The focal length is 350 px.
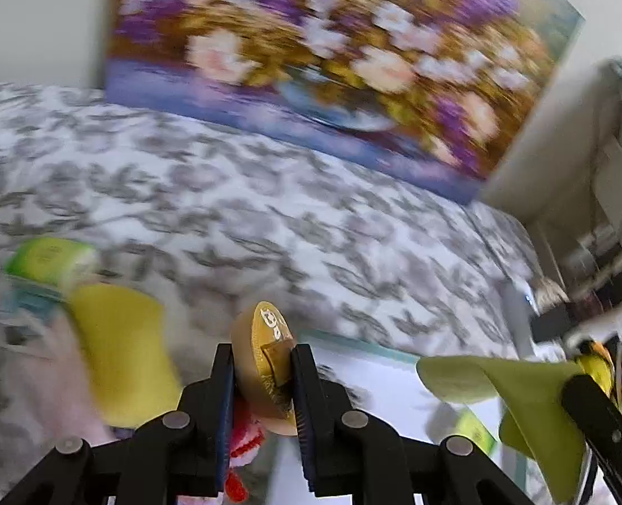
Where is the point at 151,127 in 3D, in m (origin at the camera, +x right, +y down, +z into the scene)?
(-0.199, -0.164, 0.390)

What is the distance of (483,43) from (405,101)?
0.478ft

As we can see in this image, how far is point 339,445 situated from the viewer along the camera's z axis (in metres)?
0.07

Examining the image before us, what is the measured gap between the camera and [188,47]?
1.171 ft

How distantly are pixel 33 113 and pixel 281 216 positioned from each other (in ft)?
1.24

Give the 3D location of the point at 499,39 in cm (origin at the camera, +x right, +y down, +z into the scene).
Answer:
(26.3, -28.1, 35.0)

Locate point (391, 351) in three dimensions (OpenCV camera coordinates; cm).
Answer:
(7.5, 8.8, 29.9)

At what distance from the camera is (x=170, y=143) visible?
0.39m

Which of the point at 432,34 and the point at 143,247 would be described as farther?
the point at 432,34

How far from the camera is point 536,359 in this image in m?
0.40

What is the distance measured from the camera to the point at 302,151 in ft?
1.52

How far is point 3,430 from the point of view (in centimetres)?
15.7

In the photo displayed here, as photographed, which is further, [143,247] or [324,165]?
[324,165]

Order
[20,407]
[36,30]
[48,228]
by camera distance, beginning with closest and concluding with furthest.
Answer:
[20,407] → [48,228] → [36,30]

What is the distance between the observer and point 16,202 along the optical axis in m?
0.26

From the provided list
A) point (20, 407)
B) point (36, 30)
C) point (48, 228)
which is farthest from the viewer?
point (36, 30)

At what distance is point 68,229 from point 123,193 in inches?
2.84

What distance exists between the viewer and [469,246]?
1.618 feet

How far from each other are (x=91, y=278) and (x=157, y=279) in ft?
0.26

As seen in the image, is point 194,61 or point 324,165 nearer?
point 194,61

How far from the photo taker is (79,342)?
0.17 m

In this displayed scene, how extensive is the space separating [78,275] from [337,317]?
0.23 metres

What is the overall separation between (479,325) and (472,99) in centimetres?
30.4
